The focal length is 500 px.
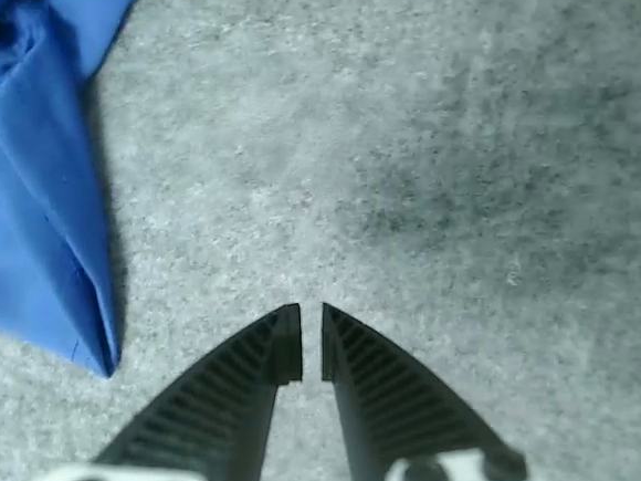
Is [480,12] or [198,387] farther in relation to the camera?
[480,12]

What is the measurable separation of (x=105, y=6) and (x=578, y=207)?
15.0 cm

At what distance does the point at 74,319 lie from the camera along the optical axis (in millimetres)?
165

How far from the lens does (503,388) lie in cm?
15.3

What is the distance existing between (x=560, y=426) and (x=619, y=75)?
0.102 metres

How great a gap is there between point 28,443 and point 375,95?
0.181 metres

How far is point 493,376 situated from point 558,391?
0.019m

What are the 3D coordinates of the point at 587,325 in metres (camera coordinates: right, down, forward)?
(0.077, 0.025, 0.144)

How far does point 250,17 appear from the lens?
147 mm

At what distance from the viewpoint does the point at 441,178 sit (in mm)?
145

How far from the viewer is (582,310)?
0.144m

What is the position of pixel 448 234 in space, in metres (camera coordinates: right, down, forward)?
(0.038, -0.002, 0.148)

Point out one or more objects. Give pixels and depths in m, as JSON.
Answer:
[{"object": "blue shirt", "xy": [32, 188], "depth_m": 0.150}]

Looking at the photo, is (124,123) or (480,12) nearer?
(480,12)

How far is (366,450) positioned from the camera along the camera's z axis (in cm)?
8.4

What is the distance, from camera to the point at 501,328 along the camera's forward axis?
15.0 cm

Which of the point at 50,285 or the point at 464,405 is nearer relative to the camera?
the point at 464,405

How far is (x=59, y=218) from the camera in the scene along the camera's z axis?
0.155 metres
